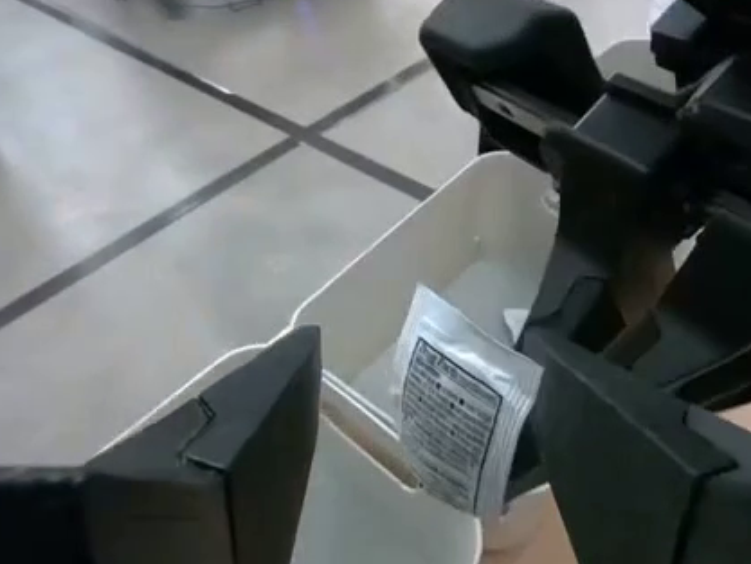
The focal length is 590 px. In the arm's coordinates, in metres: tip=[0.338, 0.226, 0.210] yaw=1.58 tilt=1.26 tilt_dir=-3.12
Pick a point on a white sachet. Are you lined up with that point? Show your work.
White sachet: pixel (454, 406)
Where the gripper would land if lowered vertically: (430, 366)
Error right in the image ≈ 0.004 m
Error up in the image ≈ -0.005 m
Image right, in the arm's axes = (cos(yaw), sin(yaw)) = (cos(1.58), sin(1.58)) = (-0.009, 1.000)
Image up, in the arm's axes = (-sin(yaw), cos(yaw)) = (-1.000, -0.009)
Move = error right × image right + error up × image up = 0.004 × (-0.009, 1.000) + (-0.005) × (-1.000, -0.009) = (0.005, 0.004) m
Target = tip + move = (0.338, 0.226) + (0.005, 0.004) = (0.343, 0.230) m
Distance to move = √(0.005² + 0.004²) = 0.006 m
Lined up (within 0.02 m)? 0.006 < 0.02, so yes
